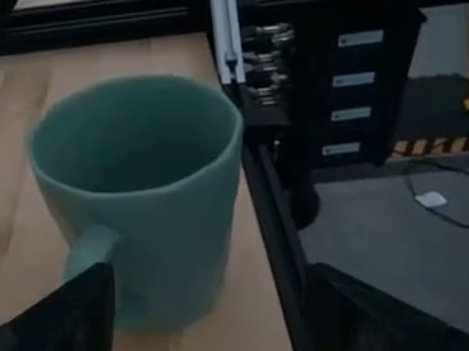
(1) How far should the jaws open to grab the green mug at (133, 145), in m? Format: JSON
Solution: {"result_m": 0.076}
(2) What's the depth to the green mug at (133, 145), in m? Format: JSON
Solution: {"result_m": 0.244}
